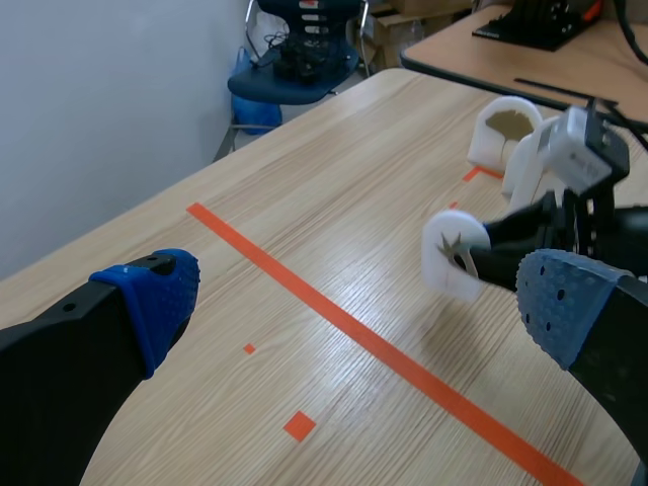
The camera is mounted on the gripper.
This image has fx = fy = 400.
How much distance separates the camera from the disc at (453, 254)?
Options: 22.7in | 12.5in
12.5in
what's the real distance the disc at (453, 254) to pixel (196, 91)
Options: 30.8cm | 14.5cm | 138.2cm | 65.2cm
138.2cm
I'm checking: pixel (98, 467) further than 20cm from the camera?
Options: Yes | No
Yes
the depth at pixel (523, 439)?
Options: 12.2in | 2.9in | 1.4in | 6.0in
12.2in
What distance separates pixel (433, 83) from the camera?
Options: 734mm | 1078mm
734mm
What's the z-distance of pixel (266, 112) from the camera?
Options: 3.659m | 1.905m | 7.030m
1.905m
